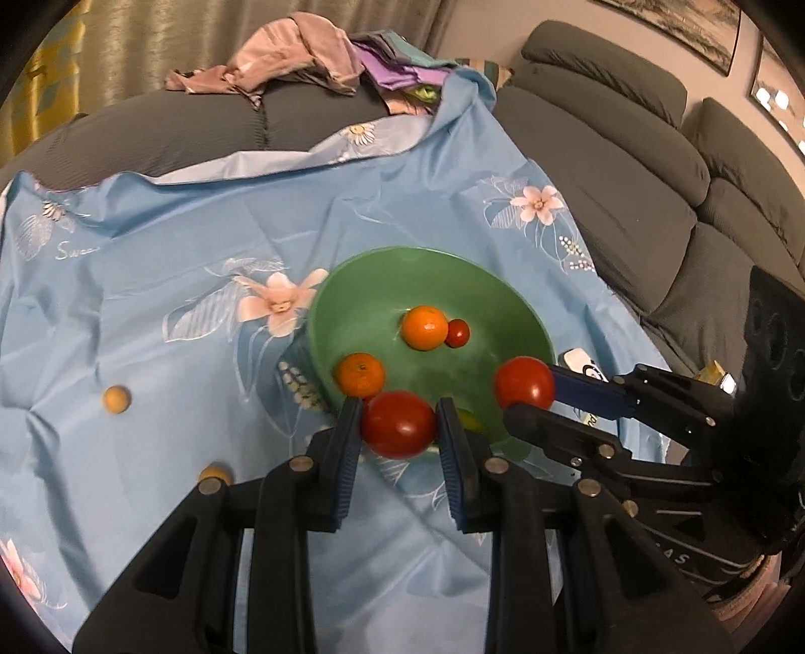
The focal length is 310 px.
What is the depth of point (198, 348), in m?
0.24
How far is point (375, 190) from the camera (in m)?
0.47
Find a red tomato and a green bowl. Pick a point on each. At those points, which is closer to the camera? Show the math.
Red tomato: pixel (398, 423), depth ≈ 10.2 cm
Green bowl: pixel (358, 307), depth ≈ 28.8 cm
Comparison: 10.2 < 28.8
Closer to the camera: red tomato
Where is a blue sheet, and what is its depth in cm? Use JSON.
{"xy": [160, 301], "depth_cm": 25.4}
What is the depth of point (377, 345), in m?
0.29
